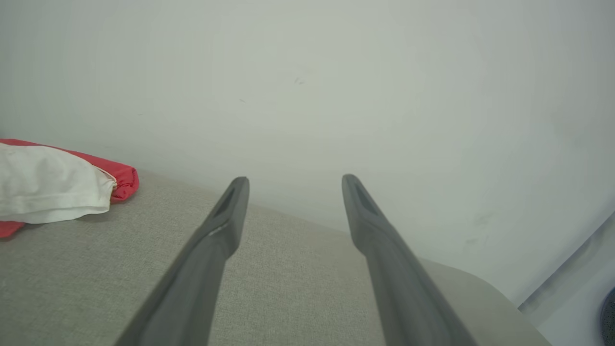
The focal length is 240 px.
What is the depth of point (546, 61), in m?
0.600
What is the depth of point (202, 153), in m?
0.580
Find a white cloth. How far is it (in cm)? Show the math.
Pixel: (56, 189)
Edge pixels: (54, 221), (58, 149)
Size in the image = √((58 - 54)² + (221 - 149)²) = 72 px
Actual size ≈ 8.4 cm
Depth = focal length × actual size / size in the image = 240 × 8.4 / 72 = 28.0 cm
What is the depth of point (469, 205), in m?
0.732
